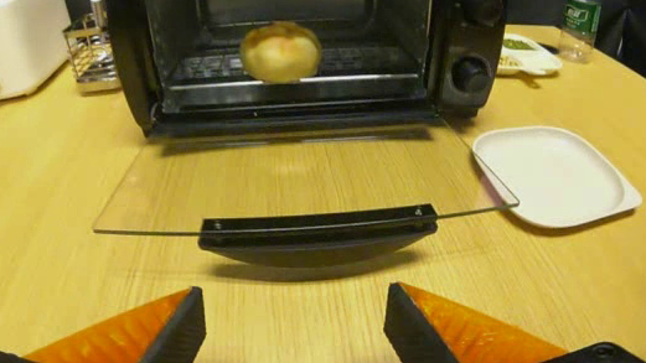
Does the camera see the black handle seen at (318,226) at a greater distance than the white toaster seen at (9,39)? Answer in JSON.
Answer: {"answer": false}
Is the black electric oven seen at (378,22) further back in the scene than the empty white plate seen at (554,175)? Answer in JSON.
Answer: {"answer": true}
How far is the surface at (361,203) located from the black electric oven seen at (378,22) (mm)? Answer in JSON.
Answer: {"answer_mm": 271}
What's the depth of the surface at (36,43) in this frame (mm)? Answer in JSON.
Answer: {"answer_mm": 400}
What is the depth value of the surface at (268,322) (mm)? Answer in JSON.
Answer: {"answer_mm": 213}
